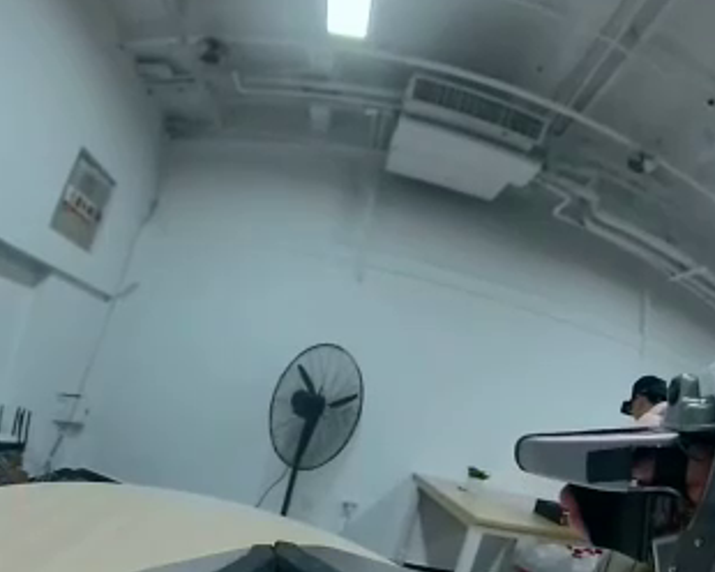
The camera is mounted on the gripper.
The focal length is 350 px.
What's the distance from my viewpoint to the spot at (264,220)? 2.66 meters
For my depth test, please say which of the spot at (460,423) and the spot at (17,367) is the farther object. the spot at (460,423)
What's the distance between the spot at (238,314) and the spot at (17,367)? 1.52 meters
Which is farther out, the spot at (570,271) or the spot at (296,88)? the spot at (570,271)
Report the point-to-point distance between the spot at (570,271) and the spot at (264,220). 2.53 meters
From the spot at (296,88), how far is the spot at (374,490)? 2.86 meters
Distance of the spot at (374,490) from the lens? 2.17 meters
i need the depth for the spot at (238,314) 2.40 meters
